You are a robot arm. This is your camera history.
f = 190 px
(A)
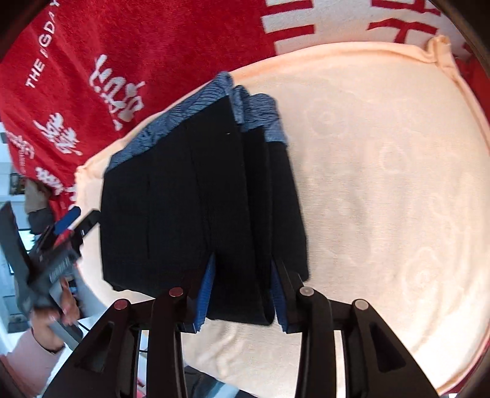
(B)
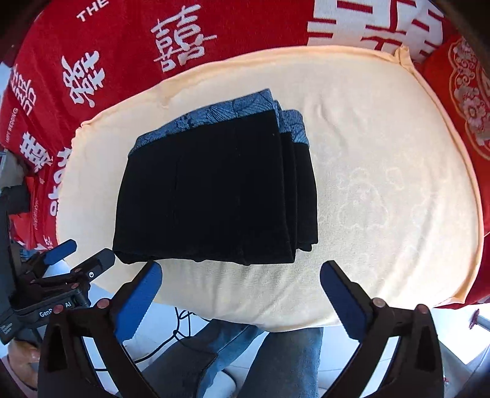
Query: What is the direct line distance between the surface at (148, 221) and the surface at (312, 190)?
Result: 19.2 centimetres.
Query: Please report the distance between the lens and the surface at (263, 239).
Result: 15.7 centimetres.
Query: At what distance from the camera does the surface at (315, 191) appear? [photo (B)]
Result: 18.5 centimetres.
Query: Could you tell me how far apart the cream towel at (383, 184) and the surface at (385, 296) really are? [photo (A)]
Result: 9.6 centimetres.
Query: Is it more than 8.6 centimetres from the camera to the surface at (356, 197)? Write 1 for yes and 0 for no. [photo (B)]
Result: 1
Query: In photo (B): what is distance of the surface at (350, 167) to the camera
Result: 20.5 centimetres.
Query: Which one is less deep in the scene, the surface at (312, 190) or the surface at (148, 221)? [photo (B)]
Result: The surface at (312, 190).
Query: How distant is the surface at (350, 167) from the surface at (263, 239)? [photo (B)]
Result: 15.1 centimetres.
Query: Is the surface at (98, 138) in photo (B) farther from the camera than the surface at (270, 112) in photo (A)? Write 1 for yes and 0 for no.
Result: 1
